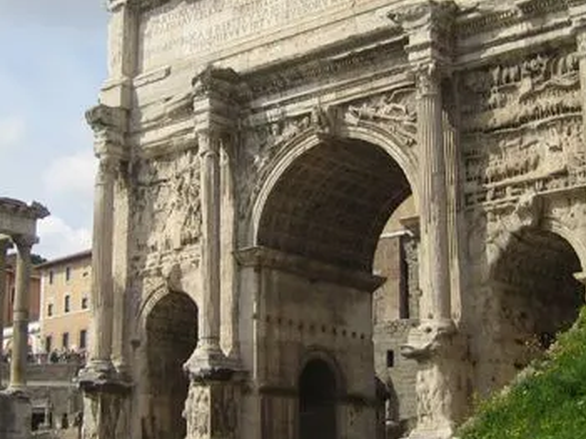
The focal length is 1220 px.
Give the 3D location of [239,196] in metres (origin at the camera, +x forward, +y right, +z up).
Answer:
(25.74, -1.13, 0.50)

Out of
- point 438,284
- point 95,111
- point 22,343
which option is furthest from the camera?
point 22,343

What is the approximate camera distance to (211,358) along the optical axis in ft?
79.4

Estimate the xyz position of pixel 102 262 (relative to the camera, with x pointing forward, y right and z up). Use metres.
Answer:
(27.34, -4.30, -0.98)

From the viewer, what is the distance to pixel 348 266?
91.3ft

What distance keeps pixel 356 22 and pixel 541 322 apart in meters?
6.97

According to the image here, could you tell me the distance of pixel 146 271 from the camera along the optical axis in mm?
27305

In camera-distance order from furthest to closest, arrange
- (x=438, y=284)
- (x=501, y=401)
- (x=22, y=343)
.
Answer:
1. (x=22, y=343)
2. (x=438, y=284)
3. (x=501, y=401)

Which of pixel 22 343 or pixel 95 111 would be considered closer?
pixel 95 111

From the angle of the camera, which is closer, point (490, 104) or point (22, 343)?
point (490, 104)

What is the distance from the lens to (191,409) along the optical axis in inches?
954

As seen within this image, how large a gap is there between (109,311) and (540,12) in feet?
37.7

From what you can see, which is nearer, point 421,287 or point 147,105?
point 421,287

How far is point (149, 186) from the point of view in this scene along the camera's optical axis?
2779cm

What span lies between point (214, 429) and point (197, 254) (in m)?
4.24

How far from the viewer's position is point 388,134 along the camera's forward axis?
2347 cm

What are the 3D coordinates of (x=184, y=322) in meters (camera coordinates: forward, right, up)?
(27.86, -2.49, -2.37)

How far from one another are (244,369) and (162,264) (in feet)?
12.0

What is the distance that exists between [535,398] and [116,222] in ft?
44.0

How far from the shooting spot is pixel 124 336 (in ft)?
89.1

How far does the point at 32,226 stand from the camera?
167 feet

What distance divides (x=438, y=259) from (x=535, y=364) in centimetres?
397

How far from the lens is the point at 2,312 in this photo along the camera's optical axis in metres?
48.9
